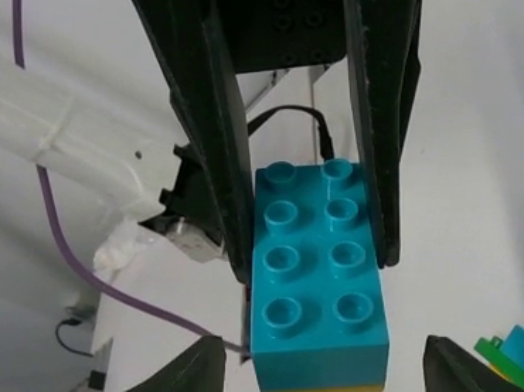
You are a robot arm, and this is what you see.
Is the cyan lego brick less than 1 centimeter from the gripper's fingertips?
Answer: no
how far away is the yellow lego from the camera in this shot
I need it in centimeters. Reply in plain English.
Answer: Roughly 14.0 centimeters from the viewpoint.
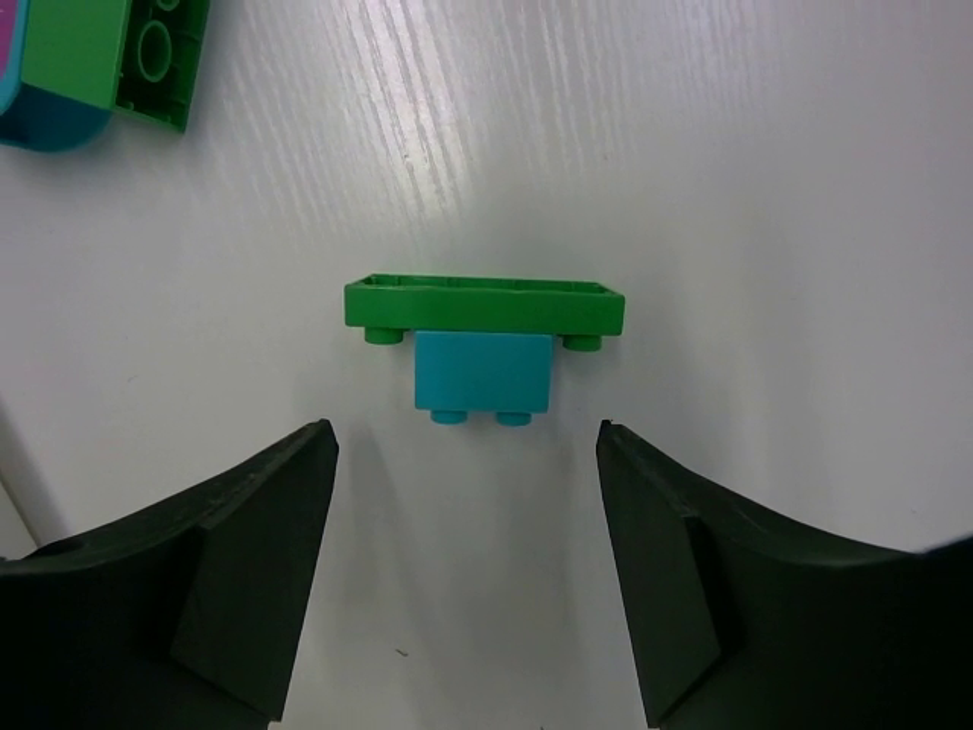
Is the cyan brick less than 4 centimeters from the gripper's fingertips?
Answer: yes
how far away is the flat green plastic plate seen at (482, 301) from the camera in this shot
I need it in centimeters. Reply in plain English.
Answer: Roughly 13.6 centimeters from the viewpoint.
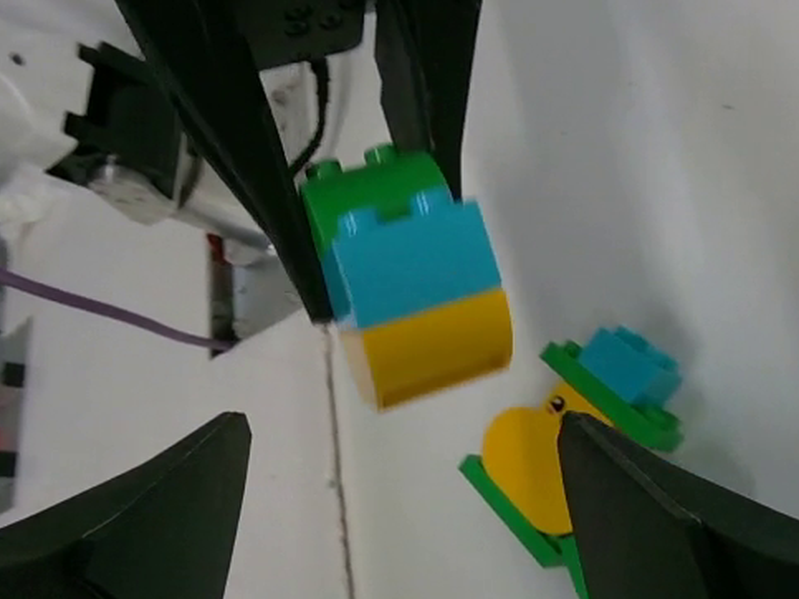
Is the yellow-orange brick seen at (429, 345) less than 5 centimeters from the gripper's fingertips?
Answer: yes
